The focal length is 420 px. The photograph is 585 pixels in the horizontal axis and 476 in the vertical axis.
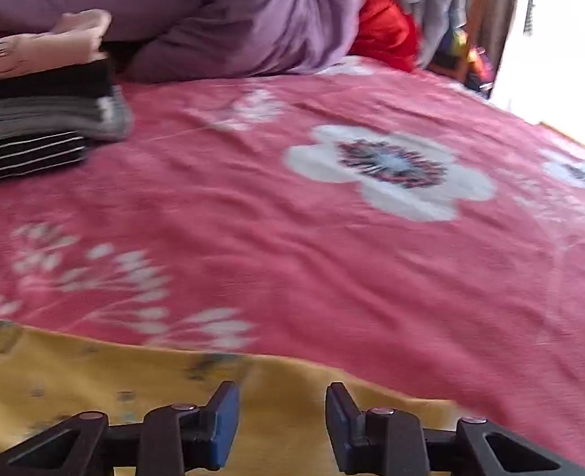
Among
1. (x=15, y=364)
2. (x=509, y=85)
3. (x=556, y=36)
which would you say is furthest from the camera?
(x=556, y=36)

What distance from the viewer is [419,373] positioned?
21.8 cm

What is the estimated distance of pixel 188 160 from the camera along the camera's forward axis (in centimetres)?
39.3

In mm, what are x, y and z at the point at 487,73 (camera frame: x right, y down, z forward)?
(742, -652, 1418)

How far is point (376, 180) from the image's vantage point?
41.6cm

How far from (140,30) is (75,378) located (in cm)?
58.6

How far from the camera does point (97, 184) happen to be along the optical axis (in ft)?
1.136

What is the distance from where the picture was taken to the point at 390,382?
21.2 cm

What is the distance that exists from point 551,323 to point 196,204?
0.957ft

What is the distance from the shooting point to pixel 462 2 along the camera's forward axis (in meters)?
1.181

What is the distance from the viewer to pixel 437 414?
18.6 cm

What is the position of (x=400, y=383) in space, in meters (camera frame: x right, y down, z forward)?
(0.059, 0.077, 0.212)

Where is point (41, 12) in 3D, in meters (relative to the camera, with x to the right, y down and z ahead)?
(-0.346, -0.333, 0.457)

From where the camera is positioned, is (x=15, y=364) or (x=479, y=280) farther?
(x=479, y=280)

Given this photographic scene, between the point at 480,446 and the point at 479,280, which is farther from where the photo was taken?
the point at 479,280

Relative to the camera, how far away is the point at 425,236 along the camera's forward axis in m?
0.340

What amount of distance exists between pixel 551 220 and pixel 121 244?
17.27 inches

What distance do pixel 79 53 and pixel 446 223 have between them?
0.366m

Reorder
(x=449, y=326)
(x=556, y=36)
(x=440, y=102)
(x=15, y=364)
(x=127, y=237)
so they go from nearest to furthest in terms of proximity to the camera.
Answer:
(x=15, y=364) < (x=449, y=326) < (x=127, y=237) < (x=440, y=102) < (x=556, y=36)

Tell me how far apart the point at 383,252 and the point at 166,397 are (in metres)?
0.190

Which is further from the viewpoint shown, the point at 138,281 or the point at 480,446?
the point at 138,281

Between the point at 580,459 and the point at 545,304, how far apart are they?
0.136 metres

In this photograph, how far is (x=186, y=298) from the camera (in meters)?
0.247
